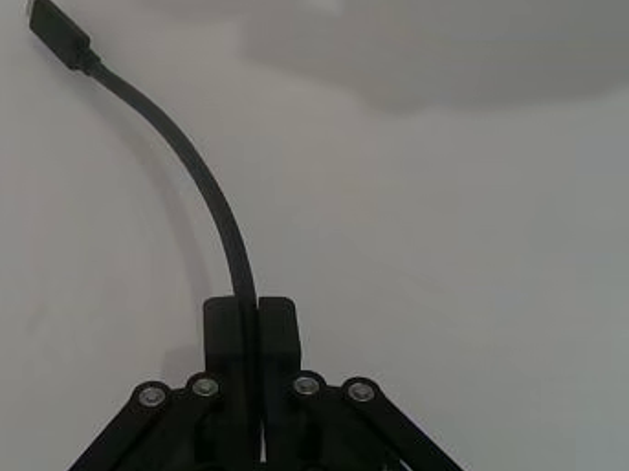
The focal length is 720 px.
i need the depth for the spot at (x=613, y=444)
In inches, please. 7.1 inches
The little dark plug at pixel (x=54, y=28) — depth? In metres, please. 0.236 metres
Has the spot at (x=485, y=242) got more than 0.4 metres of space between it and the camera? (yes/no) no
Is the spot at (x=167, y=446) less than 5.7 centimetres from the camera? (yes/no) no
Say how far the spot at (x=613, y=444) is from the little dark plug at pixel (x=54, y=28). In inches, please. 8.1 inches
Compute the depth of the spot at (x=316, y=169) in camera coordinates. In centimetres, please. 21.8 centimetres
